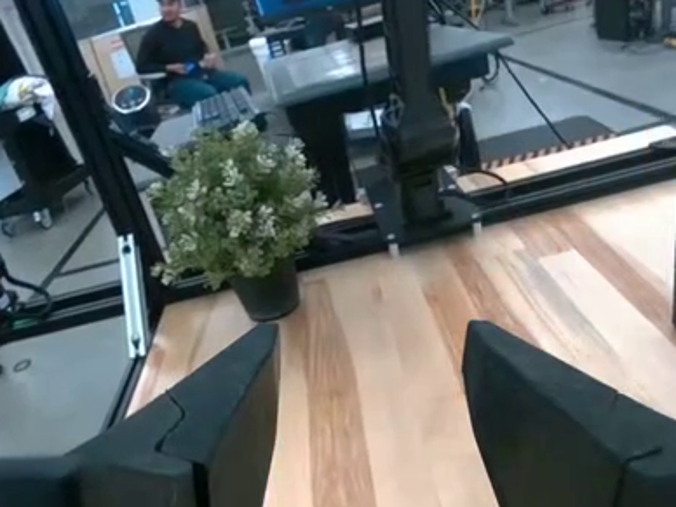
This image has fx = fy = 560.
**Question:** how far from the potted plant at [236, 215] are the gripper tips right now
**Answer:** 43.9 centimeters

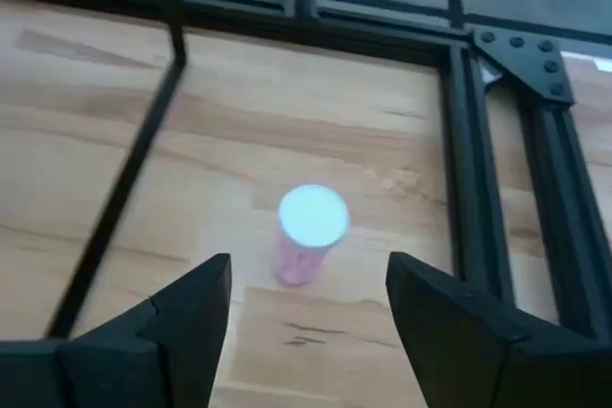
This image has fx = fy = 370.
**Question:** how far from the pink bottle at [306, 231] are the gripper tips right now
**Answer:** 2.6 centimeters

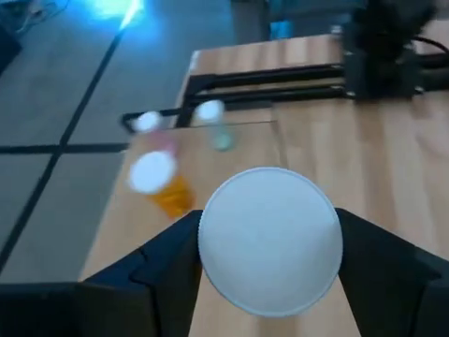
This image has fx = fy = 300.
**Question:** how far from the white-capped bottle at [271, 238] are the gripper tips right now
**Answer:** 1.8 centimeters

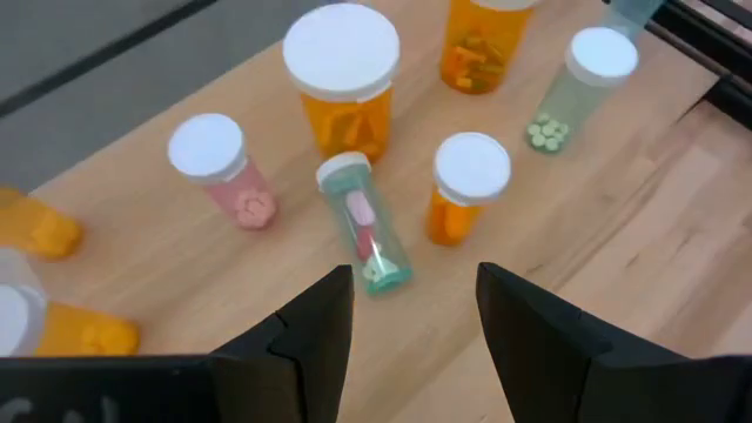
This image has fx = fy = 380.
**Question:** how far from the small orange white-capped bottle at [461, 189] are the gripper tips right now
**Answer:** 3.8 centimeters

